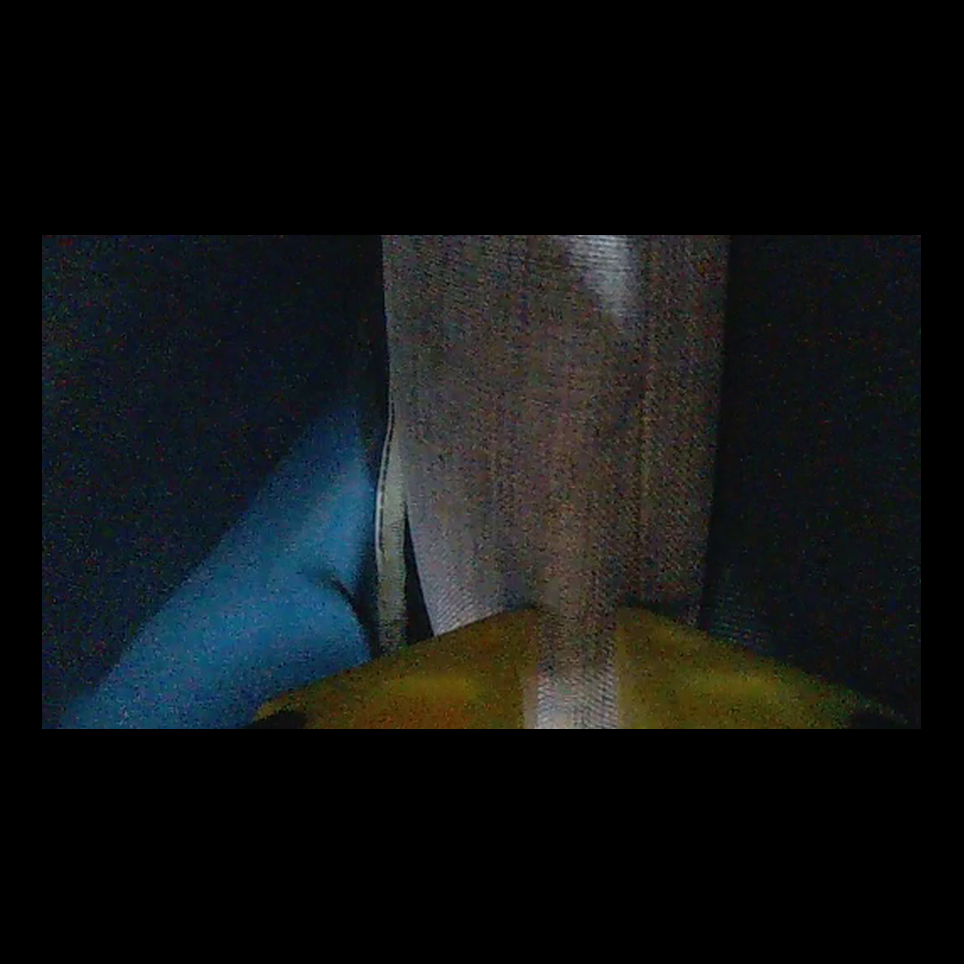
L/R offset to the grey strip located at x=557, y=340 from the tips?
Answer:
Around 0.3 cm to the left.
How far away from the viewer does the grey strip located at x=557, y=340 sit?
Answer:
Somewhere near 8.4 cm.
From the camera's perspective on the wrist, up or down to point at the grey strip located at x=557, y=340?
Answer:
Up, toward the grey strip located at x=557, y=340.
